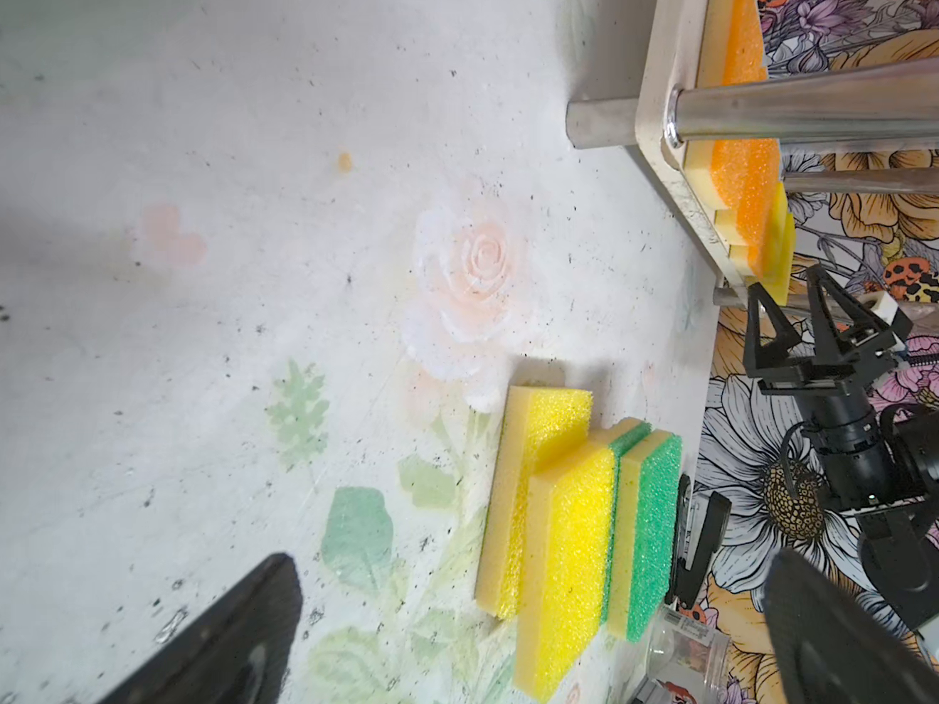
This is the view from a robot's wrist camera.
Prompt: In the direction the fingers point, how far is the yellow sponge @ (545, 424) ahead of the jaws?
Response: roughly 14.9 centimetres

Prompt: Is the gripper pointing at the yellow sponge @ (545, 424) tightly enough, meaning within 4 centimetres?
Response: no

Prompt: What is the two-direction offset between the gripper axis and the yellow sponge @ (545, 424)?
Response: right: 0.4 centimetres, down: 8.4 centimetres

